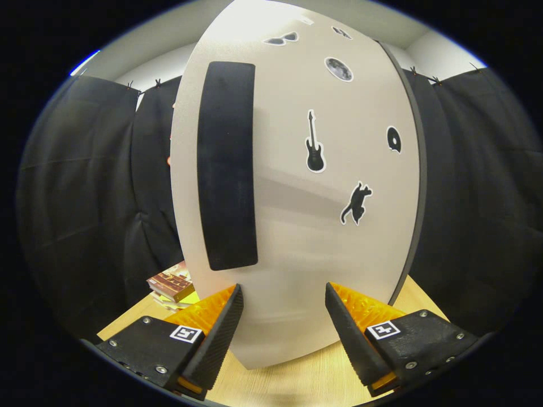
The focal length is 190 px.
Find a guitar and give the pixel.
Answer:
[314, 142]

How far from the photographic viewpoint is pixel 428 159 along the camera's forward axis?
647 mm

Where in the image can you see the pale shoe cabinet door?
(307, 237)

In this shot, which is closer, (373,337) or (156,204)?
(373,337)

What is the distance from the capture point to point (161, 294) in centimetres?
50.2

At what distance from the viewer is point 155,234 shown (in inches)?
35.34

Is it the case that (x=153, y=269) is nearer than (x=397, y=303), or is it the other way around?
(x=397, y=303)

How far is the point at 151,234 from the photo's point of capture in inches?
34.83

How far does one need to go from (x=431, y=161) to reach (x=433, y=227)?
1.270 feet

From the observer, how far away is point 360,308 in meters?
0.09

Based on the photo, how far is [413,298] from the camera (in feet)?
1.55

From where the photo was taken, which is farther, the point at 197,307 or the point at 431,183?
the point at 431,183

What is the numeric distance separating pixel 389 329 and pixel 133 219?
3.616 ft

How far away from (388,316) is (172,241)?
1100 mm

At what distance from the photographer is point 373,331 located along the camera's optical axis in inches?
2.25

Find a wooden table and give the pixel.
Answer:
(290,384)

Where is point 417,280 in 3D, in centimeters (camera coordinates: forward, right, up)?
(72.8, 82.9, -49.9)

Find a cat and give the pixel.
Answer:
(356, 203)

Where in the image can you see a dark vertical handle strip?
(227, 164)

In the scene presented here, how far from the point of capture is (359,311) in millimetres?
87

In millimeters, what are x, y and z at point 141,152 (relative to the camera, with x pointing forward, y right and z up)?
(806, -727, 331)

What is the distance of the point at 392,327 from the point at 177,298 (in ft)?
2.10
